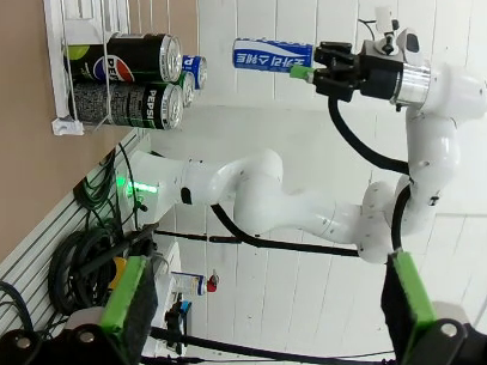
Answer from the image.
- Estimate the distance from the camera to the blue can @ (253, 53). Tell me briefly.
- Estimated at 69.6cm.
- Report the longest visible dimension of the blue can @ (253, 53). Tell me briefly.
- Probably 12.9cm.
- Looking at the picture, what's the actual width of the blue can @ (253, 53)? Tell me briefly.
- Best guess: 5.1cm.
